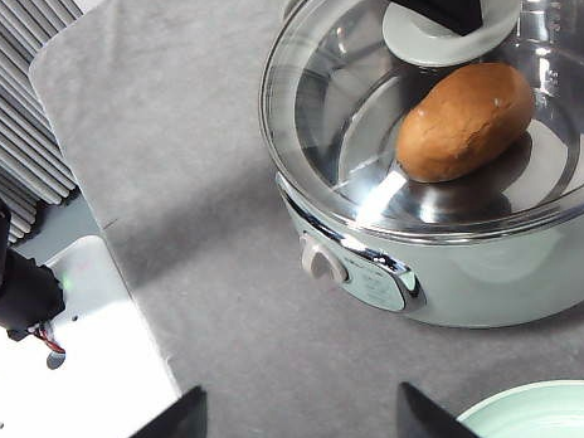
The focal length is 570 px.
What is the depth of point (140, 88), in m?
0.62
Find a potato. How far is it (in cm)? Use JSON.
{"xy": [477, 111], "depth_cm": 34.7}
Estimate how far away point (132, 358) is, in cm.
47.1
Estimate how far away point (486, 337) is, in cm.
38.6
